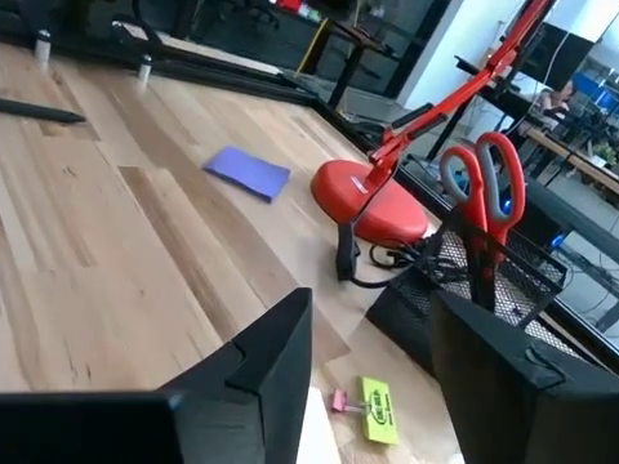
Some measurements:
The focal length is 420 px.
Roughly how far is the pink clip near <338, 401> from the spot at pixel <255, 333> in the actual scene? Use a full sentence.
The pink clip near <338, 401> and the spot at pixel <255, 333> are 200 millimeters apart.
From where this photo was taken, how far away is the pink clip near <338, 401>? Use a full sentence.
The estimated depth of the pink clip near <338, 401> from the camera is 257 millimeters.
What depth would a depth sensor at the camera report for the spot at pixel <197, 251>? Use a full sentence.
The estimated depth of the spot at pixel <197, 251> from the camera is 318 millimeters.
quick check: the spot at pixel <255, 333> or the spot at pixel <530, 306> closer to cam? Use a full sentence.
Between the spot at pixel <255, 333> and the spot at pixel <530, 306>, the lens is nearest to the spot at pixel <255, 333>.
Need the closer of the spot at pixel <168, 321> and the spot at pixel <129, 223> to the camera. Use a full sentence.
Of the spot at pixel <168, 321> and the spot at pixel <129, 223>, the camera is closer to the spot at pixel <168, 321>.
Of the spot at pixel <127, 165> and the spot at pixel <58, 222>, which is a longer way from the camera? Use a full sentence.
Comparing the spot at pixel <58, 222> and the spot at pixel <127, 165>, the more distant object is the spot at pixel <127, 165>.
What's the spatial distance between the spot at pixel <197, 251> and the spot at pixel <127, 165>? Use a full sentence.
In the real scene, the spot at pixel <197, 251> and the spot at pixel <127, 165> are separated by 113 millimeters, point to point.
